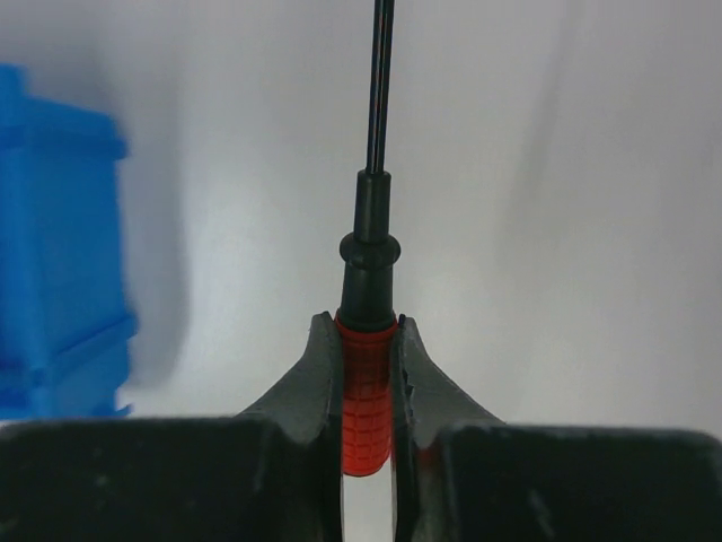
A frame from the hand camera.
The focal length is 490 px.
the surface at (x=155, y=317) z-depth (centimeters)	39.3
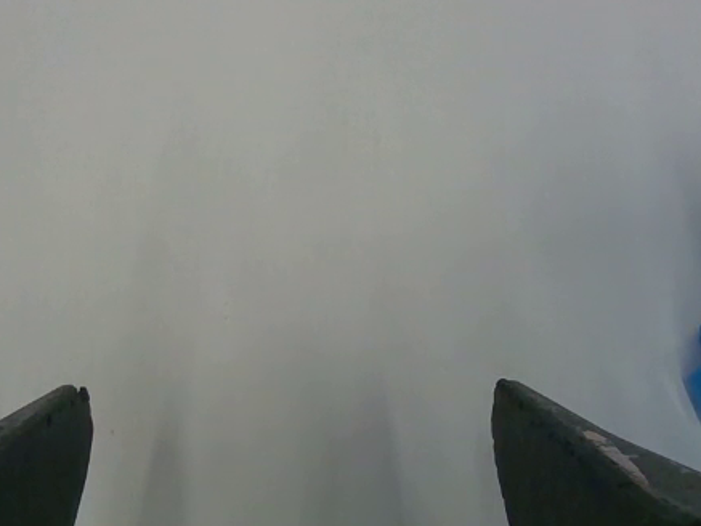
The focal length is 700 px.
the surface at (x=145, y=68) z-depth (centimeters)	27.6
